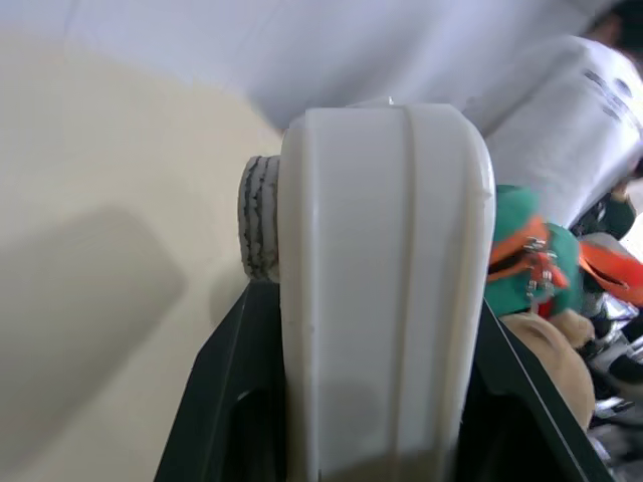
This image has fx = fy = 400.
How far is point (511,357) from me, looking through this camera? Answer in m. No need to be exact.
0.06 metres from the camera.
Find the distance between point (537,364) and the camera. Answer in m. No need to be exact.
Around 0.06 metres.
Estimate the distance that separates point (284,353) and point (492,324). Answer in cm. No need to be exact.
Straight line: 4 centimetres.
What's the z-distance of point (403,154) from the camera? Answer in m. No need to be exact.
0.06 metres or so.
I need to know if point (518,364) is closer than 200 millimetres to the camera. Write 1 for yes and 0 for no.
1
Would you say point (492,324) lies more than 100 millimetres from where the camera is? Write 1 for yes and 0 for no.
0
